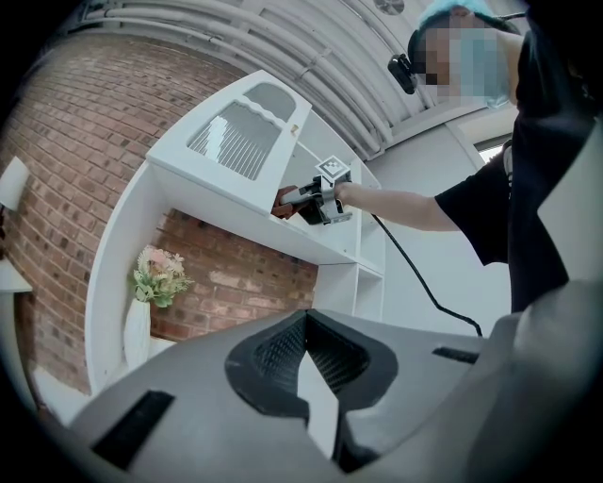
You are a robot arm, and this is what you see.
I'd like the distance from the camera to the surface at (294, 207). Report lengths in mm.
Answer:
358
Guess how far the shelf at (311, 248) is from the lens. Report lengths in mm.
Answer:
499
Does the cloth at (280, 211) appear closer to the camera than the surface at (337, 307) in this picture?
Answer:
yes
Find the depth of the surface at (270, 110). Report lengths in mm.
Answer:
388
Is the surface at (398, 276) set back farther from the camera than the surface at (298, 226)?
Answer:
yes
